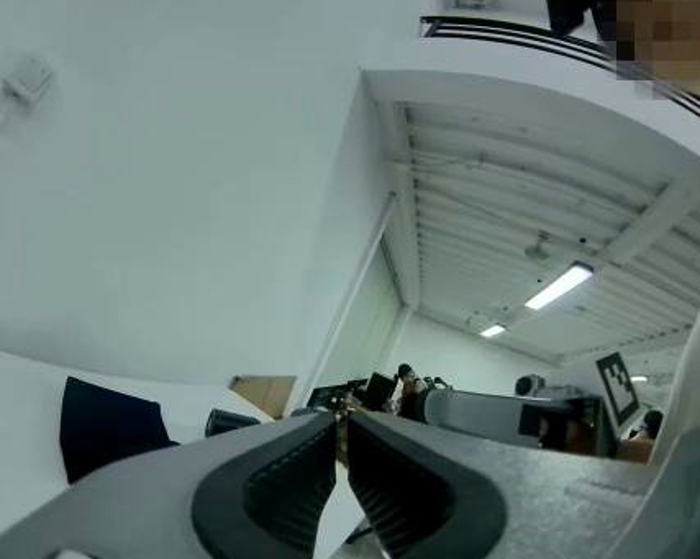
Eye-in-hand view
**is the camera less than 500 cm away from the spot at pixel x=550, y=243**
yes

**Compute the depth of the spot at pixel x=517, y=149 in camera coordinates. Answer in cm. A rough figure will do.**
Roughly 146 cm from the viewpoint.

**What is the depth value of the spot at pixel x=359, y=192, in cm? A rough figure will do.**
The camera is 166 cm from the spot at pixel x=359, y=192.

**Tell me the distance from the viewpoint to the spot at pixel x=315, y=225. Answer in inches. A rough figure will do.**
51 in, roughly.

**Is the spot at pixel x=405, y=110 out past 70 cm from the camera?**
yes

